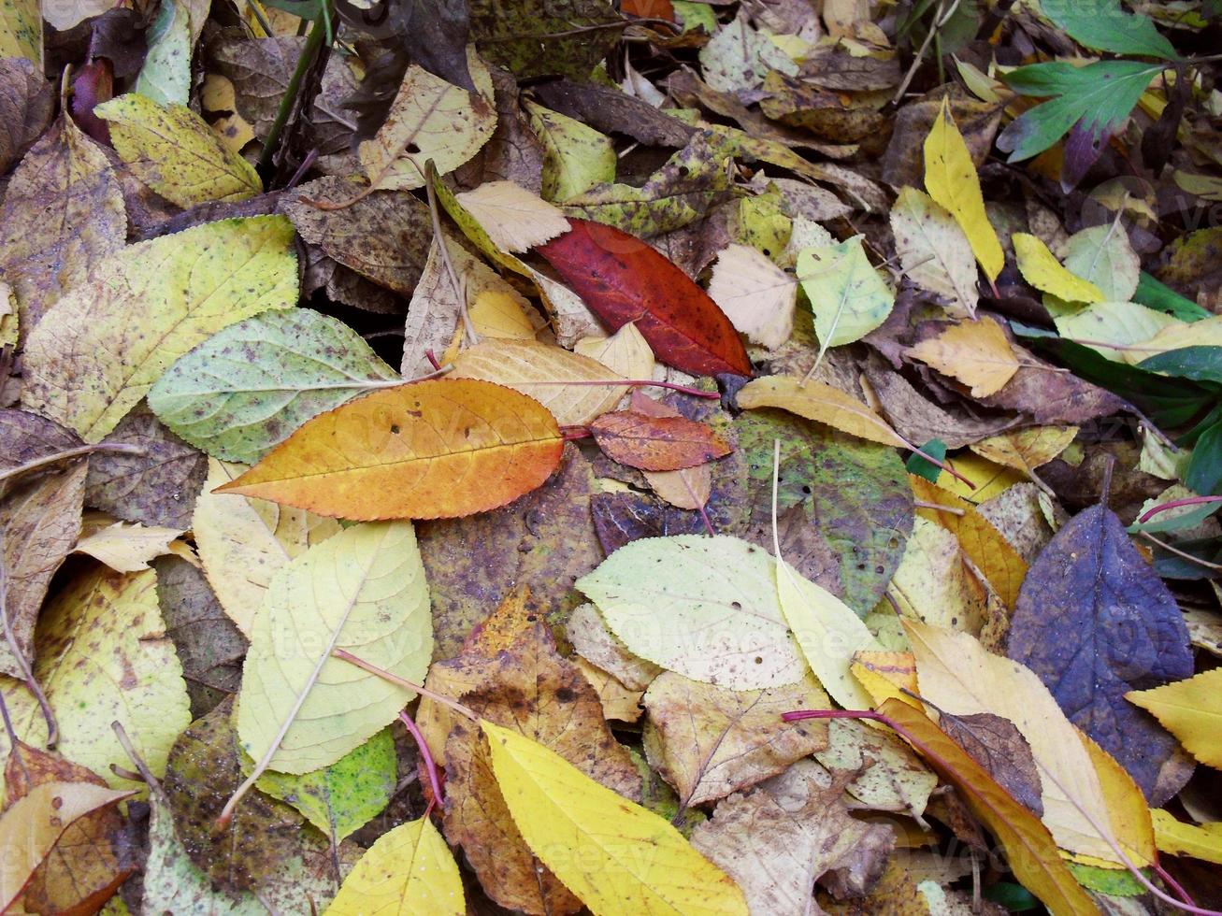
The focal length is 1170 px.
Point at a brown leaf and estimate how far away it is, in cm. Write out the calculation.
Pixel: (727, 733)
Edges: (647, 743), (825, 723)
Apparent size = sqrt((825 - 647)^2 + (743 - 723)^2) = 179 px
Real size: about 4.0 cm
Distance from the camera = focal length * real size / apparent size = 1170 * 4.0 / 179 = 26.1 cm
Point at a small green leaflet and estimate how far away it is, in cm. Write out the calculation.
Pixel: (265, 382)
Edges: (158, 417), (368, 349)
Apparent size = sqrt((368 - 158)^2 + (417 - 349)^2) = 221 px
Real size: about 5.2 cm
Distance from the camera = focal length * real size / apparent size = 1170 * 5.2 / 221 = 27.5 cm
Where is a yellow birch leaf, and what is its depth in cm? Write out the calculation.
Pixel: (151, 317)
Edges: (22, 402), (291, 223)
Apparent size = sqrt((291 - 22)^2 + (402 - 223)^2) = 323 px
Real size: about 7.7 cm
Distance from the camera = focal length * real size / apparent size = 1170 * 7.7 / 323 = 27.9 cm
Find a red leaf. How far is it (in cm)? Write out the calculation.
Pixel: (648, 298)
Edges: (560, 237), (751, 374)
Apparent size = sqrt((751 - 560)^2 + (374 - 237)^2) = 235 px
Real size: about 6.2 cm
Distance from the camera = focal length * real size / apparent size = 1170 * 6.2 / 235 = 30.9 cm
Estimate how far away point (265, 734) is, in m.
0.246
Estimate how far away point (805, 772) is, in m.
0.265
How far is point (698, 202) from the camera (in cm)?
33.5
